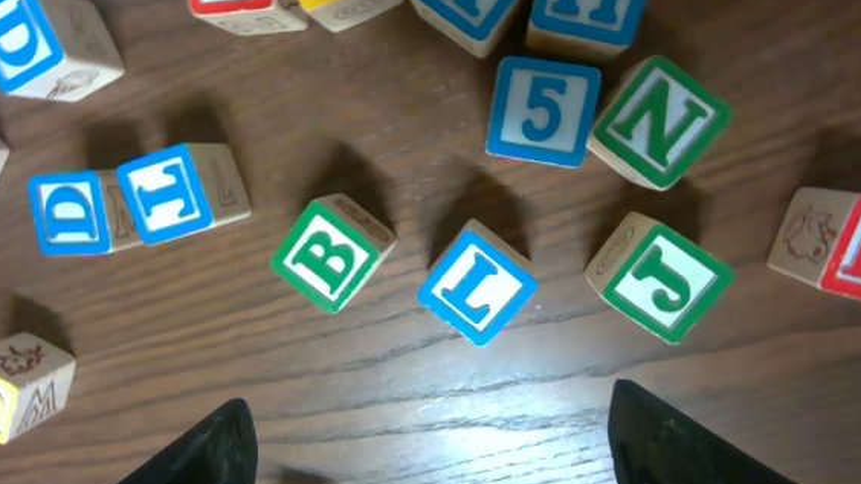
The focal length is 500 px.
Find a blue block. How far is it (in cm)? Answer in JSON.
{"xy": [544, 104], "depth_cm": 15.0}
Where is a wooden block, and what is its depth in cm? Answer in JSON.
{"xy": [12, 379], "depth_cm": 20.5}
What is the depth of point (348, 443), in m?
0.219
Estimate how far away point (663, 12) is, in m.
0.167
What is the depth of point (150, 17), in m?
0.193
